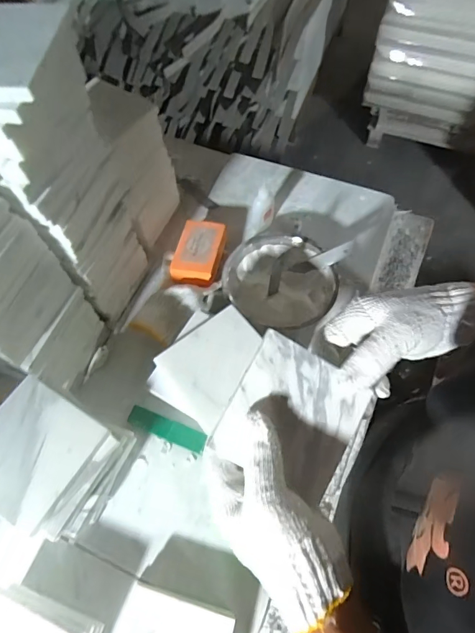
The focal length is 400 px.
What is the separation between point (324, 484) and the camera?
0.31m

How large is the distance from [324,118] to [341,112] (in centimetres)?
11.2

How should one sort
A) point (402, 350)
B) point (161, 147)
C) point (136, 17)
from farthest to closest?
point (136, 17)
point (161, 147)
point (402, 350)

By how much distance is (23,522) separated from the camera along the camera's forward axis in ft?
1.05

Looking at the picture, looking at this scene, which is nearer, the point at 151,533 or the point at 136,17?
the point at 151,533

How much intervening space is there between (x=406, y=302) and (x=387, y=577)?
0.22 m

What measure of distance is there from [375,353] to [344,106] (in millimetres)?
2089

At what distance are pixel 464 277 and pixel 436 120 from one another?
660 mm

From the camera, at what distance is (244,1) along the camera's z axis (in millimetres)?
1393

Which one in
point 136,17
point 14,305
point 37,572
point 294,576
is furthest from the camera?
point 136,17

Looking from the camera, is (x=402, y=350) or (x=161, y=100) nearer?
(x=402, y=350)

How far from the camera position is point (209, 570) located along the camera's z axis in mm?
412

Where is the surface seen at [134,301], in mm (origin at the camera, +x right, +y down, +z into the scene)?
(-144, -20, 556)

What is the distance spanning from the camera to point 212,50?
1.48 meters

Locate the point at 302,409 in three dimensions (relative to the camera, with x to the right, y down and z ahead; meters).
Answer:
(0.050, 0.072, 0.308)

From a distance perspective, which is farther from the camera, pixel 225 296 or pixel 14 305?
pixel 225 296

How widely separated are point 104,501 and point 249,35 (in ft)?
5.25

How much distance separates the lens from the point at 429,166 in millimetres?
1775

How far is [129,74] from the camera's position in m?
1.57

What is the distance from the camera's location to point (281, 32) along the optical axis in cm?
139.5

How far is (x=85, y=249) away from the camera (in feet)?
1.35

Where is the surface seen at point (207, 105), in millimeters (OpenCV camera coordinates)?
(-117, -833, 1574)

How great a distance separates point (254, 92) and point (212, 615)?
1.56 meters
